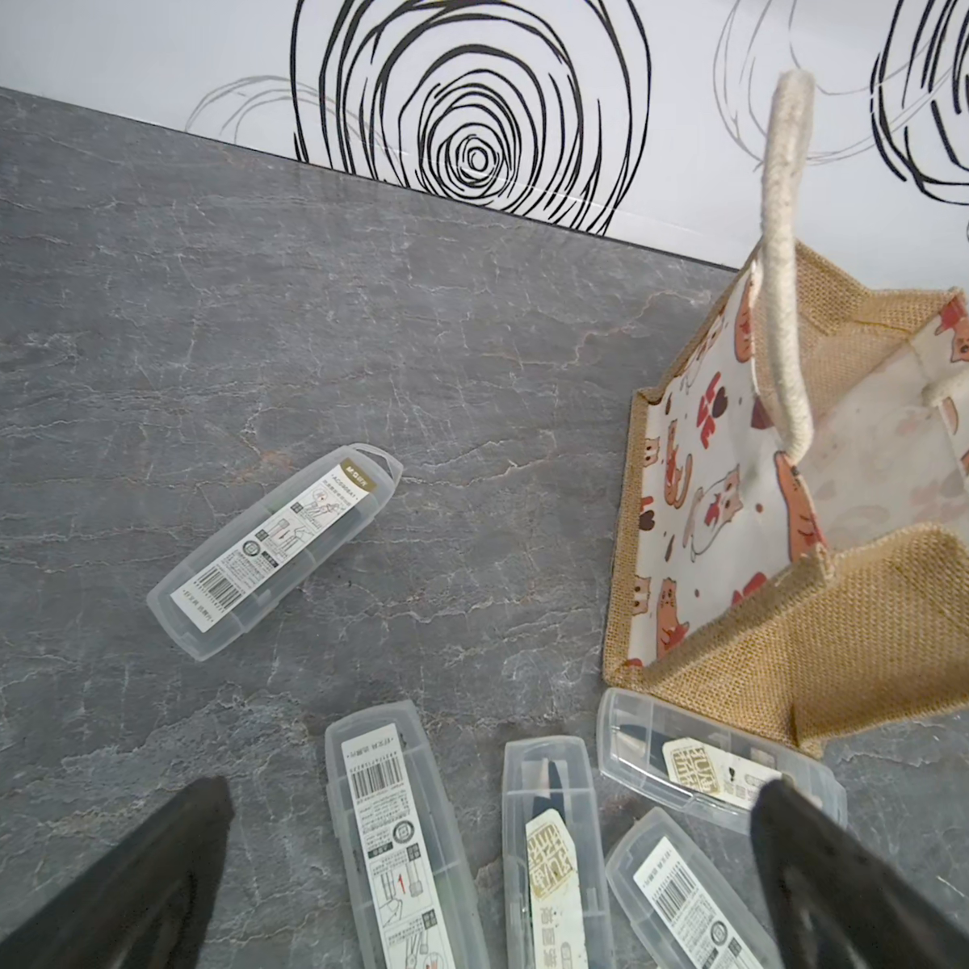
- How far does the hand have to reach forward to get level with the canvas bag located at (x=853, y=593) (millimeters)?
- About 138 mm
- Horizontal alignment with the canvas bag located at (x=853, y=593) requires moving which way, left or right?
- Right
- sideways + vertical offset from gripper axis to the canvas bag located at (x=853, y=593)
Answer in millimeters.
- 165 mm right, then 63 mm down
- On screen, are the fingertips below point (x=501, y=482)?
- Yes
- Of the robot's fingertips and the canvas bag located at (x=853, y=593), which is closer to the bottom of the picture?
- The robot's fingertips
